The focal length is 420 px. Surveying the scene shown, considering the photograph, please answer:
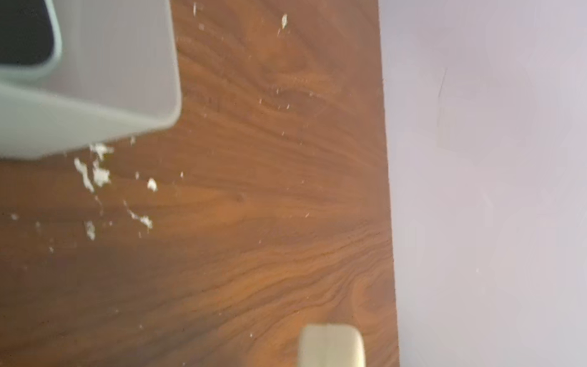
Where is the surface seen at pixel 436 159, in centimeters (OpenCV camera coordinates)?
(17.2, -2.4, 49.5)

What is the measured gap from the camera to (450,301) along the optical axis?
18.69 inches

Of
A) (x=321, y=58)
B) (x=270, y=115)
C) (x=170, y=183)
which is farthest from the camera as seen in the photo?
(x=321, y=58)

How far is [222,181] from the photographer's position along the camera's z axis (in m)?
0.22

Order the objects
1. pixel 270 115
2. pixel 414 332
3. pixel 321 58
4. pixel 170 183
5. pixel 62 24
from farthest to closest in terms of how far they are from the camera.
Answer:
pixel 414 332
pixel 321 58
pixel 270 115
pixel 170 183
pixel 62 24

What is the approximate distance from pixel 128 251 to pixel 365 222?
0.946 ft

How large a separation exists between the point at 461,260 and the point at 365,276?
0.478 feet

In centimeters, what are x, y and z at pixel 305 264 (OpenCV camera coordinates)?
(0.9, 5.5, 29.4)

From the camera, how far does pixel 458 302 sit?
0.47 metres

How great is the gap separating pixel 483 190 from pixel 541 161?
0.06 m

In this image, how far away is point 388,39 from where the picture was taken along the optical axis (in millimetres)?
536

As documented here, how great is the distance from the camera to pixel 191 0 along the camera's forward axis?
0.22m

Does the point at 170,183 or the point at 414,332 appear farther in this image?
the point at 414,332

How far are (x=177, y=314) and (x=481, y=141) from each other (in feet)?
1.34

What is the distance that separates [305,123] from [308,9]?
0.09m

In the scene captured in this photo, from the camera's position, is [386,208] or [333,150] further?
[386,208]

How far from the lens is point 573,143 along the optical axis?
433 mm

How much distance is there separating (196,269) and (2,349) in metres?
0.08

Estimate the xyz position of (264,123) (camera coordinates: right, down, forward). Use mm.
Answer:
(-17, -33, 267)

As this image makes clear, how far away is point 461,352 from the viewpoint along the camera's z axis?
46.6 centimetres

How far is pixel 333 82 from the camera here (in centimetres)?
37.4

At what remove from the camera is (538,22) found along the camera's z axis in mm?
460

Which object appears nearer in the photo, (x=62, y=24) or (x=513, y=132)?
(x=62, y=24)
